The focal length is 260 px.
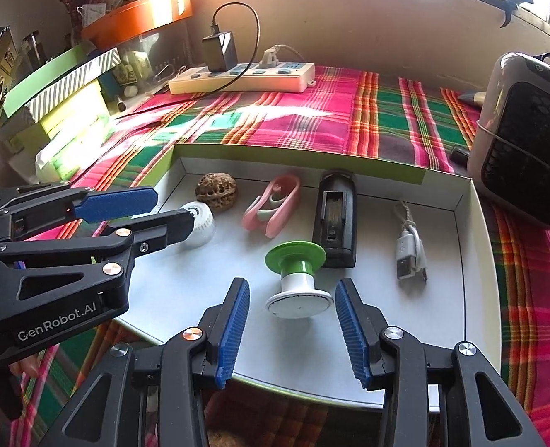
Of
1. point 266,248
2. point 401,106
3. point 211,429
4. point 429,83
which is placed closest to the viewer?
point 211,429

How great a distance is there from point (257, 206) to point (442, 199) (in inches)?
5.33

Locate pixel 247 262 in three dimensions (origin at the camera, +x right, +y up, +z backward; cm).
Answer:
(-1.8, -2.5, -16.2)

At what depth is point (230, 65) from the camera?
36.4 cm

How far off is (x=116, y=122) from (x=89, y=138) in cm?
9.5

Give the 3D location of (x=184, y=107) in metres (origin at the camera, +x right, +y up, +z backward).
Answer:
(-0.143, 0.179, -0.350)

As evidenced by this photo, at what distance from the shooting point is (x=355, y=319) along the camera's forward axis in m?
0.08

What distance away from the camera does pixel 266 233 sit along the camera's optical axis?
0.533ft

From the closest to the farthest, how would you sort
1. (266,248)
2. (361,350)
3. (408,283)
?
1. (361,350)
2. (408,283)
3. (266,248)

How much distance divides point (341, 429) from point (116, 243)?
136 mm

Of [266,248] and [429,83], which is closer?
[266,248]

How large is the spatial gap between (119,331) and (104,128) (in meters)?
0.32

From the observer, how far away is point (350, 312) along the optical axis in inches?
3.50

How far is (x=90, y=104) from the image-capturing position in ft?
1.16

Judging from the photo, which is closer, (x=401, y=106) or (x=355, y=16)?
(x=401, y=106)

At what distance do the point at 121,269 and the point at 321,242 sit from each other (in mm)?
104

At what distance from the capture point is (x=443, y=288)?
130 millimetres

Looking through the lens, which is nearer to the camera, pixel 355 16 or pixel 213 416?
pixel 213 416

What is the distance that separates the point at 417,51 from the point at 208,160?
0.44 metres

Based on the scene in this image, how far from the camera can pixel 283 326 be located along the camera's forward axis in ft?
0.44

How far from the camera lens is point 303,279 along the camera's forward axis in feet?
0.40

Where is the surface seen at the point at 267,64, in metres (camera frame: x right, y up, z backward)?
(-0.015, 0.245, -0.338)

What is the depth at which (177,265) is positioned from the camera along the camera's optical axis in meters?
0.17
